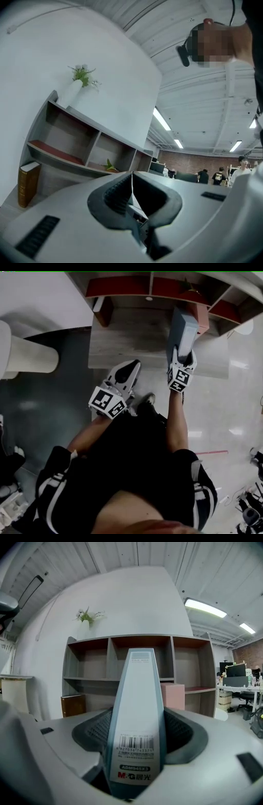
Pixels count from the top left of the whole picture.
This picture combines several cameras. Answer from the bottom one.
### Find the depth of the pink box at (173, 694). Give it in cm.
19.3 cm

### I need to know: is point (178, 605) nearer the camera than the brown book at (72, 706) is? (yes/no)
no

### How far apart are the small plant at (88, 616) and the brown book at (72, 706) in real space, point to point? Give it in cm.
61.6 cm

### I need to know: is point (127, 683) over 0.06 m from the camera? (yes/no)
yes

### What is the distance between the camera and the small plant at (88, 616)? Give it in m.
0.463 m

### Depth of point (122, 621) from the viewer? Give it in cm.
52.2 cm

